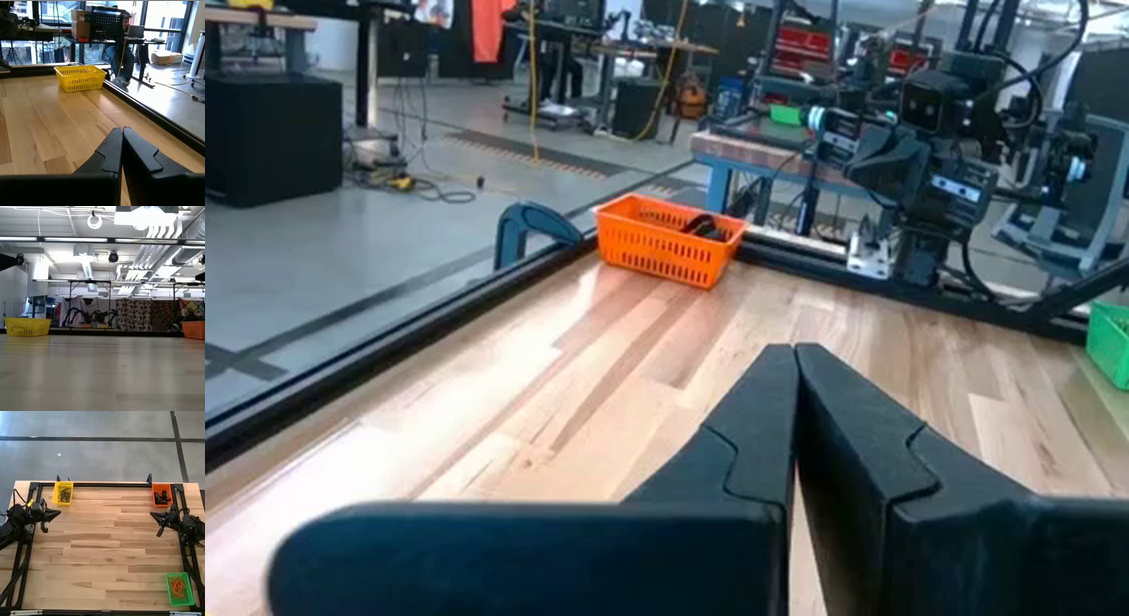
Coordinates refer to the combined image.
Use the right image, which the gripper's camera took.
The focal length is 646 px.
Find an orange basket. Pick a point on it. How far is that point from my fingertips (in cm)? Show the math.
Where the fingertips would meet: at (799, 376), depth ≈ 11.0 cm
Orange basket: at (670, 241), depth ≈ 66.5 cm
Ahead = object depth - fingertip depth = 66.5 - 11.0 = 55.5 cm
Right of the fingertips ≈ -8.1 cm
Down from the fingertips ≈ -4.2 cm
Straight-line distance = sqrt(ahead^2 + right^2 + down^2) = sqrt(55.5^2 + (-8.1)^2 + (-4.2)^2) = 56.2 cm
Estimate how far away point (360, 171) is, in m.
3.749
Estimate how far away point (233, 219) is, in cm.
279.4
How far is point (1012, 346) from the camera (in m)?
0.688
